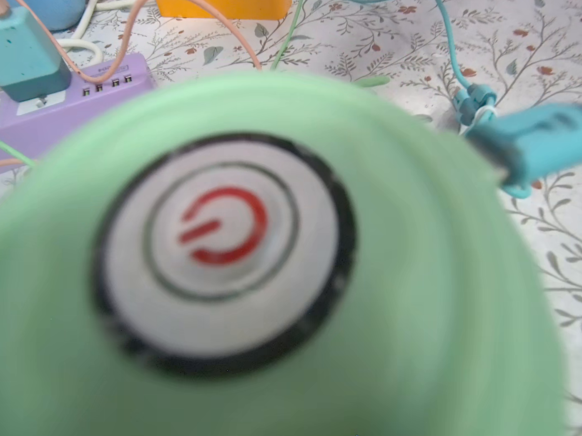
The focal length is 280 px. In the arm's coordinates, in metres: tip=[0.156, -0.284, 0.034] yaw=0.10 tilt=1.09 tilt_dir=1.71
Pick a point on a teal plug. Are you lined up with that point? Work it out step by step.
Teal plug: pixel (10, 46)
Where the gripper would land if lowered straight down: (291, 386)
Gap right in the picture: about -0.171 m
Gap up in the picture: about 0.174 m
Picture right, in the arm's axes = (cos(yaw), sin(yaw)) = (cos(0.10), sin(0.10)) = (0.995, 0.100)
Picture up, in the arm's axes = (-sin(yaw), cos(yaw)) = (-0.100, 0.995)
Move = gap right * picture right + gap up * picture up = -0.171 * (0.995, 0.100) + 0.174 * (-0.100, 0.995) = (-0.188, 0.156) m
Goal = tip + move = (0.156, -0.284) + (-0.188, 0.156) = (-0.032, -0.128) m
Distance to move = sqrt((-0.188)^2 + 0.156^2) = 0.244 m
Lined up (within 0.02 m)? 0.244 >= 0.02, so no
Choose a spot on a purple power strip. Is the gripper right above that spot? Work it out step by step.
Purple power strip: pixel (33, 123)
Where the gripper would land if lowered straight down: (291, 386)
Gap right in the picture: about -0.178 m
Gap up in the picture: about 0.152 m
Picture right, in the arm's axes = (cos(yaw), sin(yaw)) = (cos(0.10), sin(0.10)) = (0.995, 0.100)
Picture up, in the arm's axes = (-sin(yaw), cos(yaw)) = (-0.100, 0.995)
Move = gap right * picture right + gap up * picture up = -0.178 * (0.995, 0.100) + 0.152 * (-0.100, 0.995) = (-0.192, 0.133) m
Goal = tip + move = (0.156, -0.284) + (-0.192, 0.133) = (-0.036, -0.151) m
Distance to move = sqrt((-0.192)^2 + 0.133^2) = 0.234 m
Lined up (within 0.02 m)? 0.234 >= 0.02, so no
